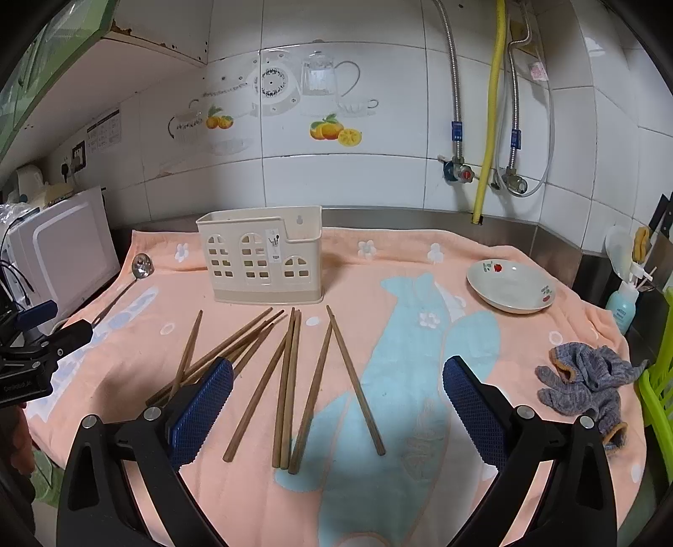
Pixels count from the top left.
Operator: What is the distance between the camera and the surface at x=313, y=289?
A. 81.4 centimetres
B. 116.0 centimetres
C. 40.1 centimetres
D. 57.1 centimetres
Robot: C.
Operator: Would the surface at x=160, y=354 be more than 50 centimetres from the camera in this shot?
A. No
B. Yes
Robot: A.
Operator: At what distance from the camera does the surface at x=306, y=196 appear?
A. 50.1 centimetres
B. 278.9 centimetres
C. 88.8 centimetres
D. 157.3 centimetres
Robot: A.
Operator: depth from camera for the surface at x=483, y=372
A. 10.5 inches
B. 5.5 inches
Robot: A.
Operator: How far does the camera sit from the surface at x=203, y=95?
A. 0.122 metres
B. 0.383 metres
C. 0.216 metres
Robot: B.
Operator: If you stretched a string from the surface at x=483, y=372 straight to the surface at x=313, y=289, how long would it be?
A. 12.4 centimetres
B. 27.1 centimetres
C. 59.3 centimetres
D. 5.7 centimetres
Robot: B.
